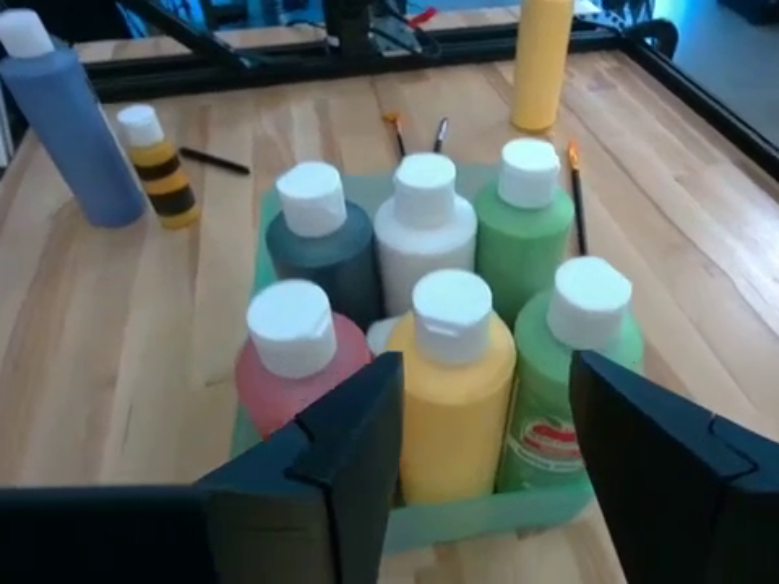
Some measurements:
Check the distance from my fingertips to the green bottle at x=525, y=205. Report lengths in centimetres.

15.0 cm

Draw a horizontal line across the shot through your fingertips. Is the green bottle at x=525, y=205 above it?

yes

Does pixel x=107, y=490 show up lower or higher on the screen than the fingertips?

lower

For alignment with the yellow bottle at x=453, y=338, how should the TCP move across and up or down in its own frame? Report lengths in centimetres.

left 0.9 cm, down 2.1 cm

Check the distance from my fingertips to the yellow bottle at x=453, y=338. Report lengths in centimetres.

6.6 cm

